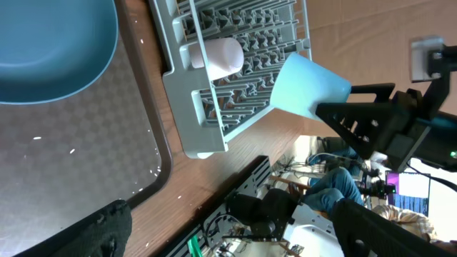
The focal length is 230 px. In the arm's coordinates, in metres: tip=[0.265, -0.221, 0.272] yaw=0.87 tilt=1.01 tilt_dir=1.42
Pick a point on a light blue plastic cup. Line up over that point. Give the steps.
Light blue plastic cup: at (308, 86)
Going straight down, the gripper lands at: (30, 157)
Error right in the picture ≈ 0.204 m
Error up in the picture ≈ 0.087 m
Picture right, in the arm's axes = (cos(yaw), sin(yaw)) = (cos(0.87), sin(0.87)) = (0.645, 0.764)
Picture up, in the arm's axes = (-sin(yaw), cos(yaw)) = (-0.764, 0.645)
Move = error right × picture right + error up × picture up = 0.204 × (0.645, 0.764) + 0.087 × (-0.764, 0.645) = (0.065, 0.212) m
New position = tip + move = (0.265, -0.221) + (0.065, 0.212) = (0.330, -0.009) m
Distance to move = √(0.065² + 0.212²) = 0.222 m
Lined up already (within 0.02 m)? 0.222 ≥ 0.02, so no
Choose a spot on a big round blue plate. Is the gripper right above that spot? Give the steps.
Big round blue plate: at (59, 32)
Going straight down, the gripper lands at: (30, 157)
Error right in the picture ≈ 0.025 m
Error up in the picture ≈ 0.149 m
Picture right, in the arm's axes = (cos(yaw), sin(yaw)) = (cos(0.87), sin(0.87)) = (0.645, 0.764)
Picture up, in the arm's axes = (-sin(yaw), cos(yaw)) = (-0.764, 0.645)
Move = error right × picture right + error up × picture up = 0.025 × (0.645, 0.764) + 0.149 × (-0.764, 0.645) = (-0.098, 0.115) m
New position = tip + move = (0.265, -0.221) + (-0.098, 0.115) = (0.167, -0.106) m
Distance to move = √((-0.098)² + 0.115²) = 0.151 m
Lined up (within 0.02 m)? 0.151 ≥ 0.02, so no
